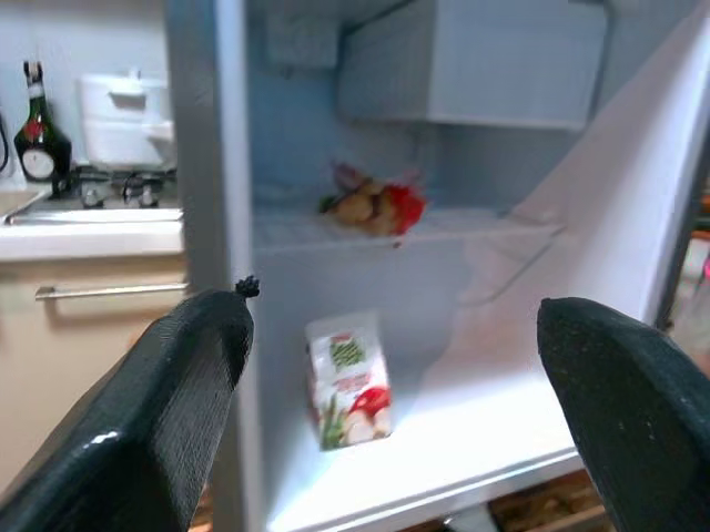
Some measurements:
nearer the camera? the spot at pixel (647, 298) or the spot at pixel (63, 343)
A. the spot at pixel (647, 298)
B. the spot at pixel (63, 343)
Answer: A
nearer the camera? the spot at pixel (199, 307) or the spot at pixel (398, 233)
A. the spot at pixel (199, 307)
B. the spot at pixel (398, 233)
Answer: A
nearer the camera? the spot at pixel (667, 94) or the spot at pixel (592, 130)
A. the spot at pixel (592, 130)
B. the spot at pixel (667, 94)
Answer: B
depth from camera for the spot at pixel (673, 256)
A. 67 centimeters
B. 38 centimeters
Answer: B
